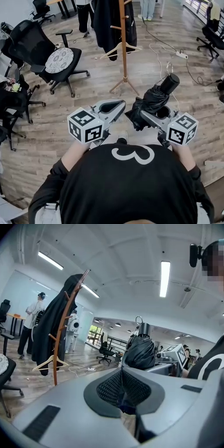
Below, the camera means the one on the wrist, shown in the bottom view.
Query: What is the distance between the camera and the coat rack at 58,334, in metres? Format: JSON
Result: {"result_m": 0.55}
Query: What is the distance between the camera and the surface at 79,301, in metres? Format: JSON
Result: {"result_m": 3.81}
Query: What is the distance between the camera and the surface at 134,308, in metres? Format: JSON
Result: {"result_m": 3.43}
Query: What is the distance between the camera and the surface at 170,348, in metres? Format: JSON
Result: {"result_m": 0.19}
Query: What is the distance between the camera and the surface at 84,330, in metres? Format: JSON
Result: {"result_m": 4.75}
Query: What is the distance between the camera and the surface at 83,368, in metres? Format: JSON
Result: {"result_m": 1.76}
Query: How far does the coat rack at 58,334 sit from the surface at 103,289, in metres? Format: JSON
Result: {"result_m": 4.09}
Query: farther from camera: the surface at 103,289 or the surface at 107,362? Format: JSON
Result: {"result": "surface at 103,289"}
